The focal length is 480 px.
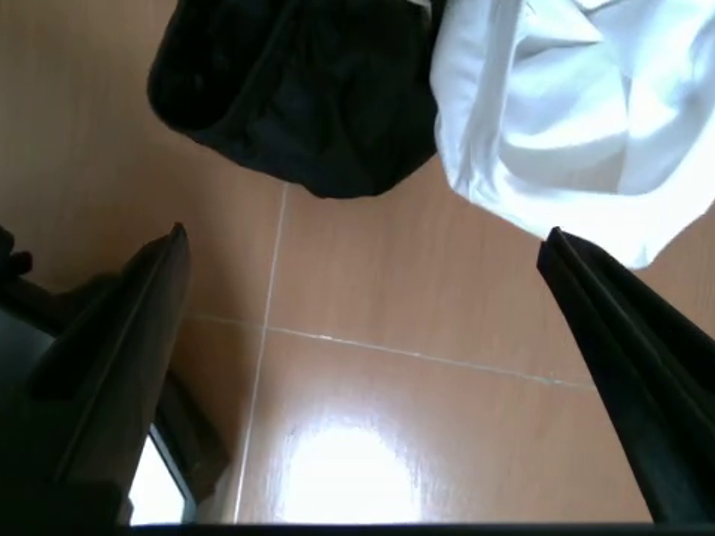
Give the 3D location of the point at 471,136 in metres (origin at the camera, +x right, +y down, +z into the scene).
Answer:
(0.070, -0.081, 0.302)

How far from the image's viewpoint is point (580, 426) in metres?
0.68

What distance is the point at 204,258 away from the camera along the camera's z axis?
68.6cm

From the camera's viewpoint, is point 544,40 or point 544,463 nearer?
point 544,40

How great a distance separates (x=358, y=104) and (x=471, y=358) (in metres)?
0.45

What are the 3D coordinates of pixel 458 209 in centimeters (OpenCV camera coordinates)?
(13.5, -7.9, 66.0)

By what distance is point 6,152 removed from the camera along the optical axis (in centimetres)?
69.0

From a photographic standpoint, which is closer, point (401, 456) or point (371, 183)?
point (371, 183)

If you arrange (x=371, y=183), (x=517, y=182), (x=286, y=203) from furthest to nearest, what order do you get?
(x=286, y=203) > (x=371, y=183) > (x=517, y=182)

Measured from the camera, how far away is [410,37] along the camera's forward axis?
32.2 centimetres

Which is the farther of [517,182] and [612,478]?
[612,478]

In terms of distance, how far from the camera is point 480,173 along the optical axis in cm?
30.1

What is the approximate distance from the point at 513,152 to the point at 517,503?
0.57 meters

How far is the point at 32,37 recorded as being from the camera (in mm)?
670

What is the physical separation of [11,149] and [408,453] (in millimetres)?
731

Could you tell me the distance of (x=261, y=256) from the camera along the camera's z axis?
0.68m

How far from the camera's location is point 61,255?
27.56 inches

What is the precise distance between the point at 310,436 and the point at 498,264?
0.36 meters

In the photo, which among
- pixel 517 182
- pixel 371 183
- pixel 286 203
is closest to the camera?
pixel 517 182

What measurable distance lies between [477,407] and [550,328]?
147 millimetres

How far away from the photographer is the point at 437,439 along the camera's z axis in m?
0.69

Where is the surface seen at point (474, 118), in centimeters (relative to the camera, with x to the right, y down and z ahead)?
(7.1, -9.2, 30.1)

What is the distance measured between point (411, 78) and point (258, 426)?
0.55 m
